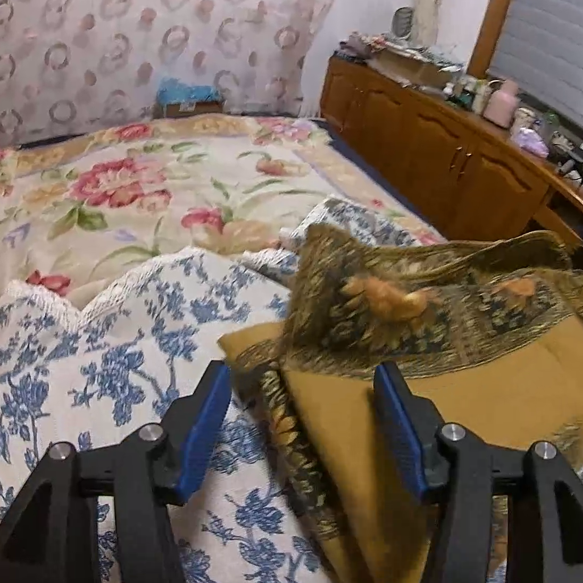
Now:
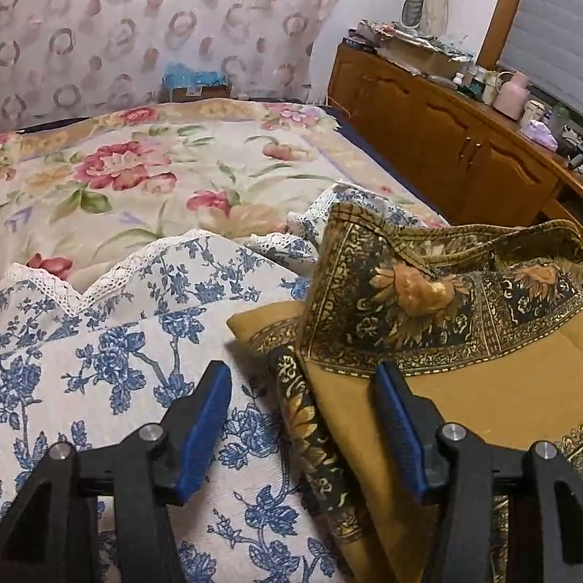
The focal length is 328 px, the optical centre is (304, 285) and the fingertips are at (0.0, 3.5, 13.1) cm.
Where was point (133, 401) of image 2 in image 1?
[134, 414]
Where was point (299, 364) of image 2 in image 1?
[281, 376]
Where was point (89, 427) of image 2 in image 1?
[94, 438]
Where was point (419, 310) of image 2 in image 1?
[392, 317]
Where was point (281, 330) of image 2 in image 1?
[265, 348]
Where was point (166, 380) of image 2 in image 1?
[163, 395]
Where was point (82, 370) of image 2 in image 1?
[87, 386]
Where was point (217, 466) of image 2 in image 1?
[210, 471]
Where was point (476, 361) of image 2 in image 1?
[454, 369]
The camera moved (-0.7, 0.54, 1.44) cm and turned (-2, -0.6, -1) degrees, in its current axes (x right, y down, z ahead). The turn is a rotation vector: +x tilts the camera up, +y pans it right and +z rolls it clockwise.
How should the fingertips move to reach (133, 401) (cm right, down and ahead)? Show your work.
Same point in image 1: (134, 414)
Lens distortion: too large to triangulate
Depth ≈ 12.5 cm
Right of the camera ≈ -7.6 cm
Down from the camera ≈ 5.2 cm
Offset = (right, down, depth) - fingertips = (-7.6, 5.2, 12.5) - (0.0, 3.5, 13.1) = (-7.6, 1.7, -0.6) cm
Would the fingertips close on that exact spot? no
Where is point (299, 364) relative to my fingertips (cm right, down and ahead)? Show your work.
Same point in image 1: (281, 376)
Lens distortion: small
With the camera's turn undone = (281, 376) rotated by (2, 0.6, 1) degrees = (283, 363)
Disparity in x = 283 - 299 = -16 px
Pixels from centre = 283 - 304 = -21 px
Depth = (focal length · move right - pixels from centre · move ahead) / disparity = (328 · (-0.7) - (-21) · 1.44) / (-16) = (-229.6 - (-30.24)) / (-16) = -199.36 / (-16) = 12.5 cm
Right of the camera = (x - centre x) · depth / focal length = (299 - 304) · 12.5 / 328 = -0.2 cm
Down from the camera = (y - centre y) · depth / focal length = (364 - 285) · 12.5 / 328 = 3.0 cm
Offset = (right, down, depth) - fingertips = (-0.2, 3.0, 12.5) - (0.0, 3.5, 13.1) = (-0.2, -0.5, -0.6) cm
Would the fingertips close on that exact spot? yes
